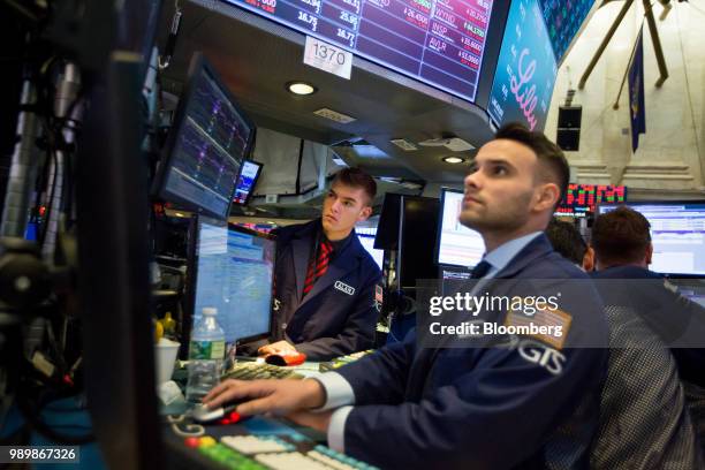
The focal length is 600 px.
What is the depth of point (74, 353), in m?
1.240
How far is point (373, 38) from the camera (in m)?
2.014
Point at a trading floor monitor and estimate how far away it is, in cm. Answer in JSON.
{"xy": [205, 145], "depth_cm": 147.2}
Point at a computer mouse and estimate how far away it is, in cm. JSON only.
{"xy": [212, 412], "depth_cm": 105.4}
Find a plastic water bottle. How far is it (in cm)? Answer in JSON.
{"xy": [205, 356], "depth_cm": 128.3}
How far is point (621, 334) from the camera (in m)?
1.376
